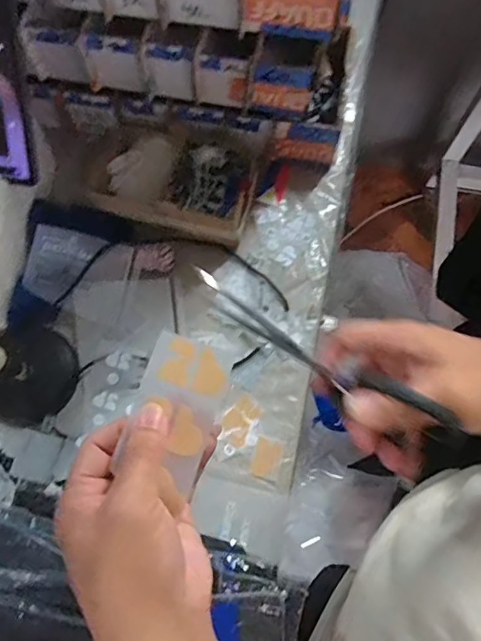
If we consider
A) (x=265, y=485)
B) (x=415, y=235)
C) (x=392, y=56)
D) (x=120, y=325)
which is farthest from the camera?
(x=415, y=235)

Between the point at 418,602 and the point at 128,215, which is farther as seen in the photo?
the point at 128,215

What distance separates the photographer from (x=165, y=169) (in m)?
0.58

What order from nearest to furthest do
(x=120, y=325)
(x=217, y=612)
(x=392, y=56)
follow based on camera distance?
(x=217, y=612)
(x=120, y=325)
(x=392, y=56)

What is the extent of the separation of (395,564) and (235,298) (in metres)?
0.32

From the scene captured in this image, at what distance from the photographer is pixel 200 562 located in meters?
0.27

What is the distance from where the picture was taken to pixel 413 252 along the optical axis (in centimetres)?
149.7

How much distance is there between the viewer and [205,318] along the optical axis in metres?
0.58

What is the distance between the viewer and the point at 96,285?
571 mm

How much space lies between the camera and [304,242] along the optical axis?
1.971 feet

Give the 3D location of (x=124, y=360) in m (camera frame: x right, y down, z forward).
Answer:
(-0.132, 0.046, 0.560)

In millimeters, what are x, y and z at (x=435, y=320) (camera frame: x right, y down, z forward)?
(307, 0, 779)

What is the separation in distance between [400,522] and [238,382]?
0.22 metres

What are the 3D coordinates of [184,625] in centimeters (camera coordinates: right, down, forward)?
(-2.7, 14.6, 23.8)

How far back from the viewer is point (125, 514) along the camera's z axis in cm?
23.5

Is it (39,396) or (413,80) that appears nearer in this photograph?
(39,396)

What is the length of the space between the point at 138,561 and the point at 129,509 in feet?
0.08

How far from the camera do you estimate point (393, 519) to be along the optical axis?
0.53 meters

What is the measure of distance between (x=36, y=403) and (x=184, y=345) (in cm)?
31.6

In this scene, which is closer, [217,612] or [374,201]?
[217,612]

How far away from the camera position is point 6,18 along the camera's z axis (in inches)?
17.30

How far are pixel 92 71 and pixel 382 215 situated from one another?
1.10 meters

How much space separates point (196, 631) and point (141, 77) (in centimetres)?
52.4
